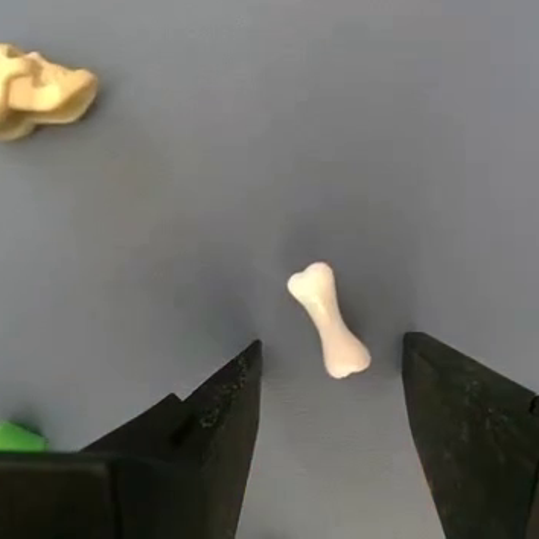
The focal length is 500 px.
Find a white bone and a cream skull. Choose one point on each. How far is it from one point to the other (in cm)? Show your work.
White bone: pixel (328, 320), depth ~ 10.0 cm
Cream skull: pixel (14, 90), depth ~ 8.1 cm
Difference in the image plane ~ 6.7 cm
Depth difference = 10.0 - 8.1 = 1.9 cm
Distance = sqrt(difference in the image plane**2 + depth difference**2) = sqrt(6.7**2 + 1.9**2) = 7.0 cm
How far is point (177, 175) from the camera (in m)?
0.096
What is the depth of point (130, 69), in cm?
9.2
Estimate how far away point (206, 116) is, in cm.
9.4
